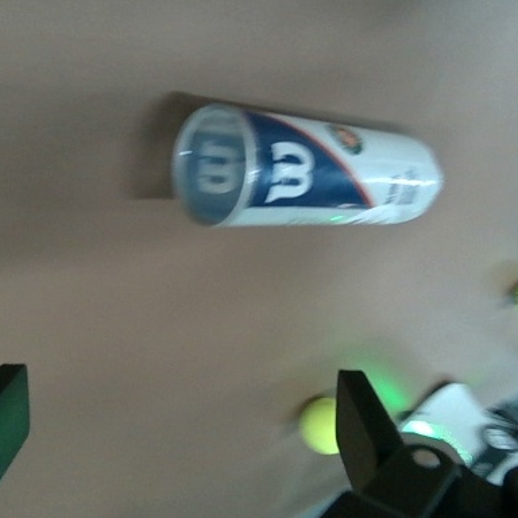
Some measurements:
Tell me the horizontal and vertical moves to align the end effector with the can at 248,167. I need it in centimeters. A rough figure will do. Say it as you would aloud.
Three centimetres to the right / seven centimetres up.

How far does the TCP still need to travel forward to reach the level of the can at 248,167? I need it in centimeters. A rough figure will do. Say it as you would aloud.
Fifteen centimetres.

